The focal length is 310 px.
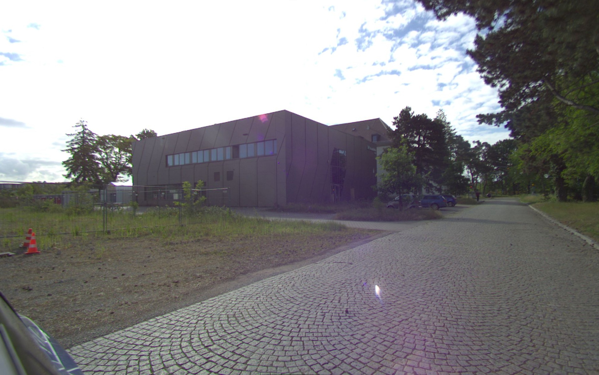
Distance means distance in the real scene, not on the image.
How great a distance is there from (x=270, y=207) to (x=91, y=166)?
6782 centimetres

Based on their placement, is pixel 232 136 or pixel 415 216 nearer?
pixel 415 216

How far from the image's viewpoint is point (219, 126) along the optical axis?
37.9m

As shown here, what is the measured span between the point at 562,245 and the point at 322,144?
1208 inches

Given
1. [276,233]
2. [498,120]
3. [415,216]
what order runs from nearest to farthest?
[276,233] → [415,216] → [498,120]

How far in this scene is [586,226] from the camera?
1212 centimetres

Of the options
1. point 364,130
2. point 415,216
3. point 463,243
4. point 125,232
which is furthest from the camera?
point 364,130

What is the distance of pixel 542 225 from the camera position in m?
14.4

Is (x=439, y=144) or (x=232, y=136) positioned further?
(x=439, y=144)

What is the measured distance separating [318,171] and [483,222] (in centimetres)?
2292

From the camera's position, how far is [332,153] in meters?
40.3

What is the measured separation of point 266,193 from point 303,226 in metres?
19.2

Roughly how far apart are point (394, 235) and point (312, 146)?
1020 inches

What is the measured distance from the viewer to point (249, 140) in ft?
115

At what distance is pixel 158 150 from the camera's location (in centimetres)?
4492

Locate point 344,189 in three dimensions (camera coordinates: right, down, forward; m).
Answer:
(6.94, 0.36, 43.58)

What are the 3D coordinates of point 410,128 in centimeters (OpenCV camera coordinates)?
(2125, -1041, 5727)

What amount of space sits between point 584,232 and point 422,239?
6.17 m

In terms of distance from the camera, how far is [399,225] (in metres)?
15.8

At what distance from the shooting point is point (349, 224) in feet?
52.8

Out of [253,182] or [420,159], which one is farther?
[420,159]

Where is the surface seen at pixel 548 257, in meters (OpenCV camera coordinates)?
(5.95, 1.60, 7.30)

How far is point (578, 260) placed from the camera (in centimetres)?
690
